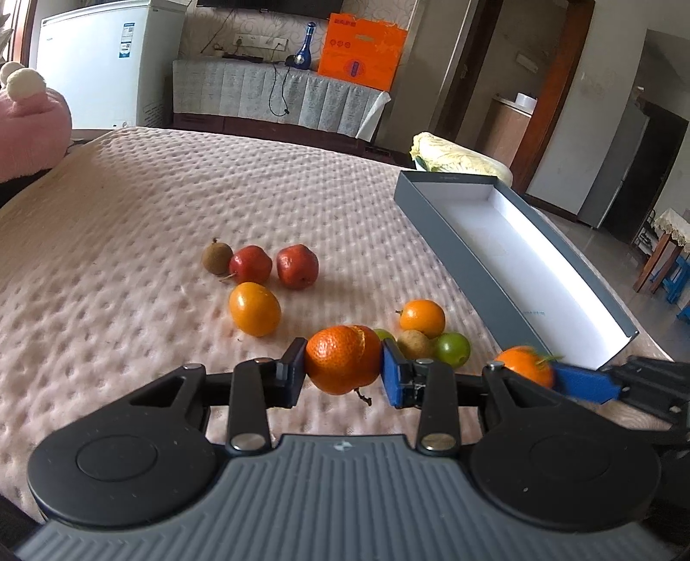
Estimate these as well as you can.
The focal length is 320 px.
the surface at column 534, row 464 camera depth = 47 millimeters.
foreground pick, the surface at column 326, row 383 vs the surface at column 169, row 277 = The surface at column 326, row 383.
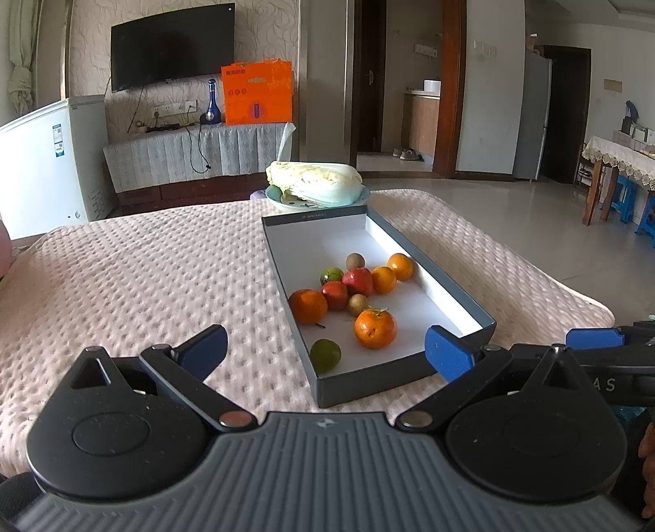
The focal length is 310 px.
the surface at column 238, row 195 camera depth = 1847 millimeters.
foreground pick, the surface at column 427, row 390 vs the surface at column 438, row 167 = The surface at column 427, row 390.
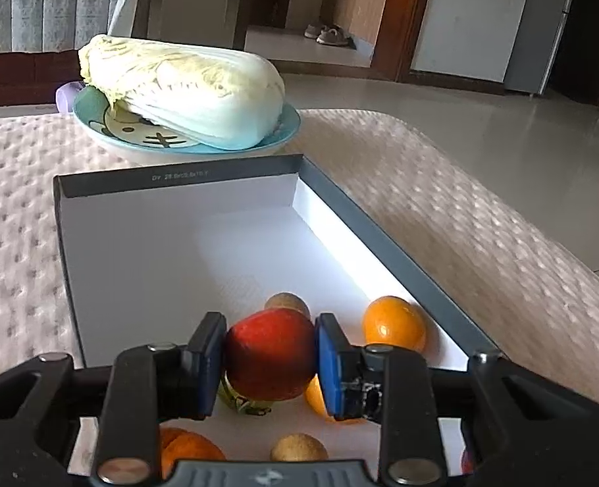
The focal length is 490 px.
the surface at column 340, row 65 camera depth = 2680 millimeters.
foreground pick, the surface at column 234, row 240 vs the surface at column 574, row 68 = The surface at column 234, row 240.
